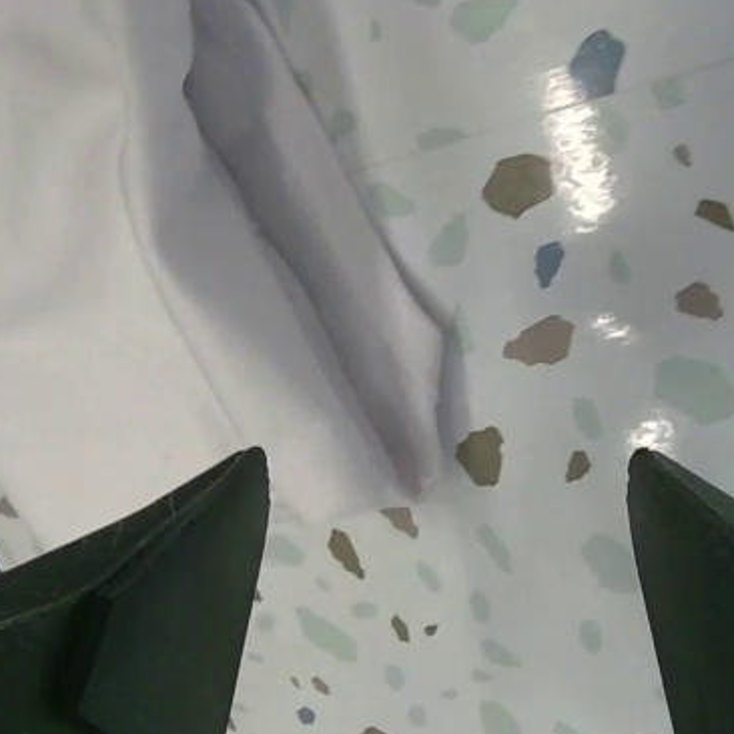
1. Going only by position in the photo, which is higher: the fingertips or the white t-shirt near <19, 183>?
the white t-shirt near <19, 183>
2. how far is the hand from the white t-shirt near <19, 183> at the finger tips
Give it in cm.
15.4 cm
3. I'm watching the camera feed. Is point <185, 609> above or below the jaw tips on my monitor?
below
